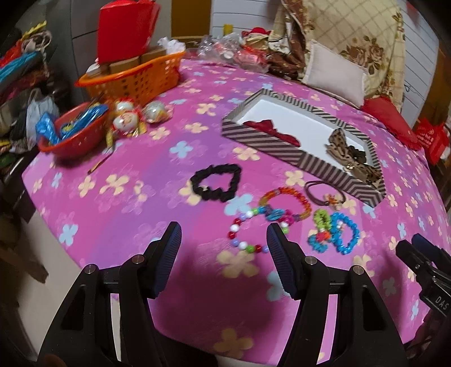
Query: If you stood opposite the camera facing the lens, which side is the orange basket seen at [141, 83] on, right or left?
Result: right
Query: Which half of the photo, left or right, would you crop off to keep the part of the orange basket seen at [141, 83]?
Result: right
